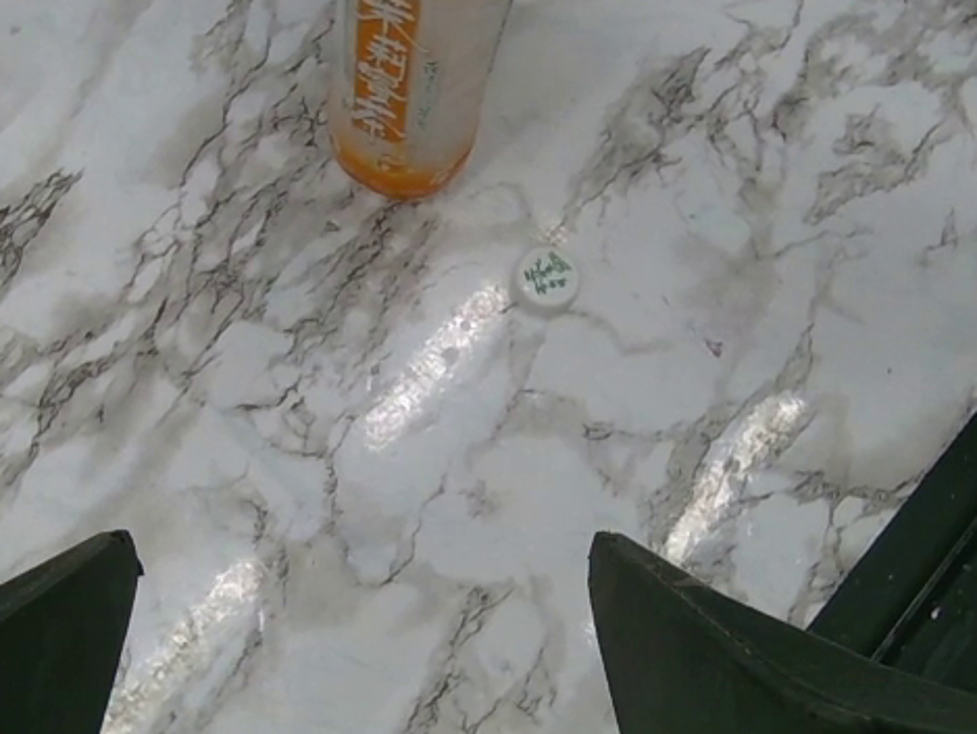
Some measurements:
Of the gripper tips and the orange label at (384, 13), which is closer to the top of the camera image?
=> The orange label at (384, 13).
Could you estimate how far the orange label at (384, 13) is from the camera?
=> Roughly 25.3 centimeters.
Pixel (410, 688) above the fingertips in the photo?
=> No.
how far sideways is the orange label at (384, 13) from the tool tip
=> Right: 0.4 centimeters.
